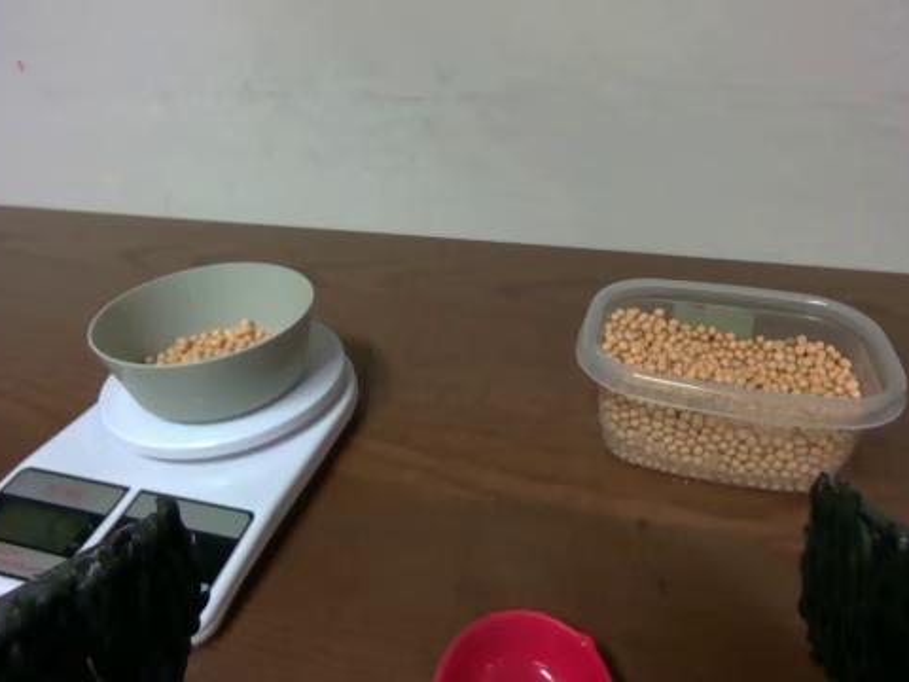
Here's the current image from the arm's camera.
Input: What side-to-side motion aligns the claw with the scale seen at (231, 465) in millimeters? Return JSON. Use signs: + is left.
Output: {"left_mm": 135}
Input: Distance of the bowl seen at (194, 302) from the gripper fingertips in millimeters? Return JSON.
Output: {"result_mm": 355}
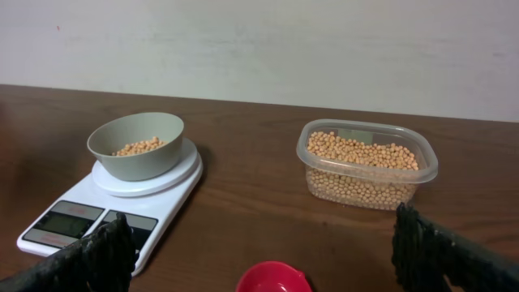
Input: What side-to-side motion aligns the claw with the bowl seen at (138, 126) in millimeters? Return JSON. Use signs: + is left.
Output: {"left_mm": 180}
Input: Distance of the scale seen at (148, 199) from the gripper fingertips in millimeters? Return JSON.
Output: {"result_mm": 268}
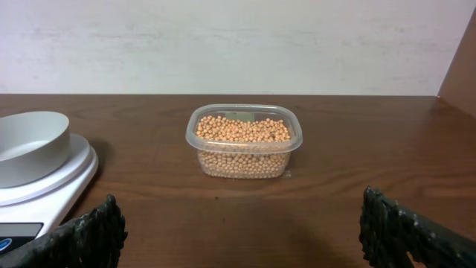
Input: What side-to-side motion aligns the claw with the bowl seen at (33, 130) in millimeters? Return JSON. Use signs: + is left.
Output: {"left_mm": 292}
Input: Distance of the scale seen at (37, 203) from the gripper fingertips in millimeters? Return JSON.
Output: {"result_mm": 303}
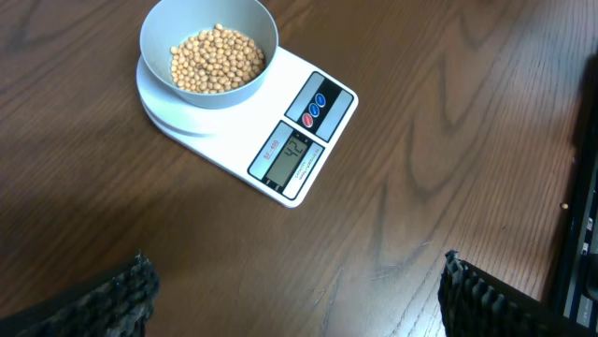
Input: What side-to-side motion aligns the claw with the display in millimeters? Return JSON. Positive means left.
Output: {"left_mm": 20}
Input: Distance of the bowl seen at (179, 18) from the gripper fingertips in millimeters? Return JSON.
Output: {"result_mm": 294}
